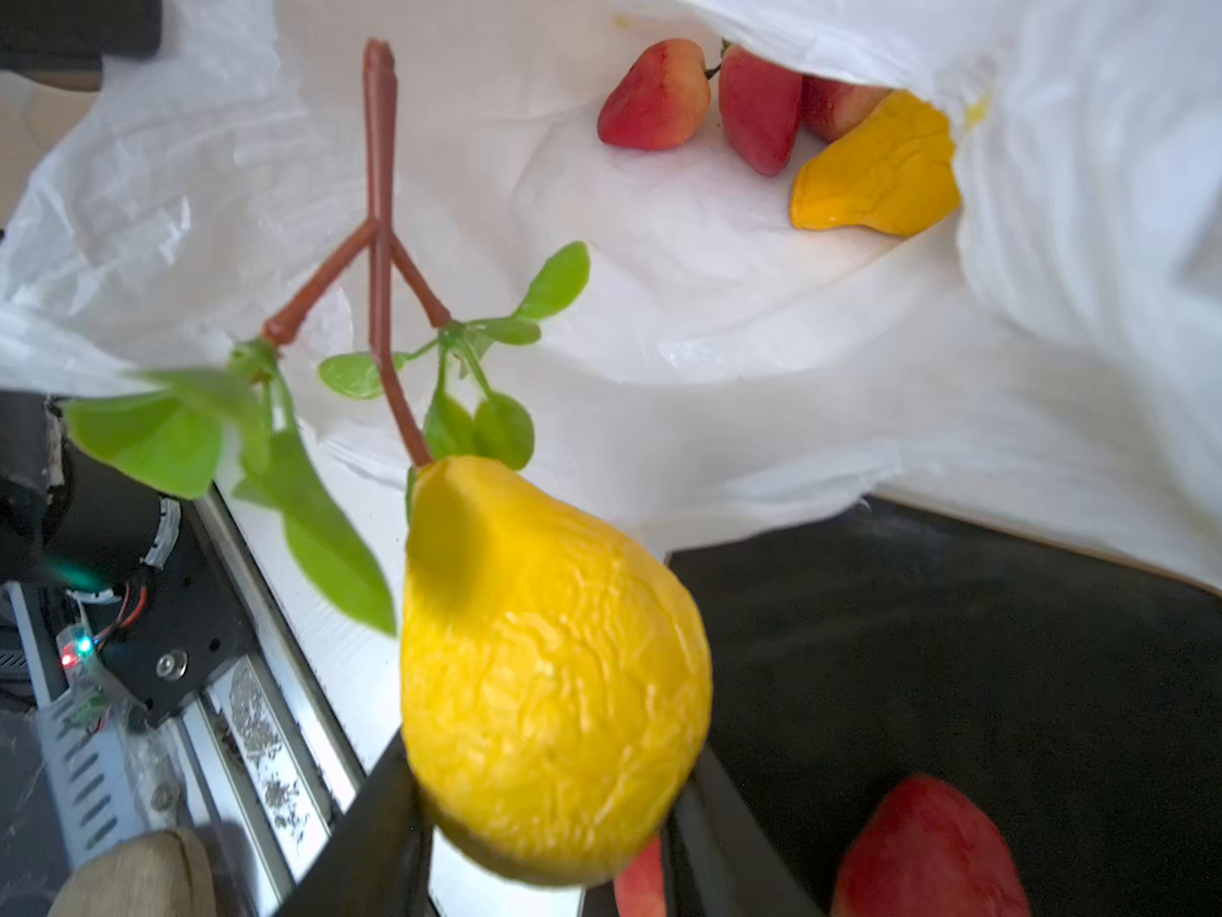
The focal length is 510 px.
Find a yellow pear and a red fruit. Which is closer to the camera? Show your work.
Yellow pear: at (557, 670), depth ≈ 7.0 cm
Red fruit: at (654, 109), depth ≈ 31.6 cm
Depths: 7.0 < 31.6
Answer: yellow pear
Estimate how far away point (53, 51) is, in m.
0.118
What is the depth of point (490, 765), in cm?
6.9
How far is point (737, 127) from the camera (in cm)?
30.7
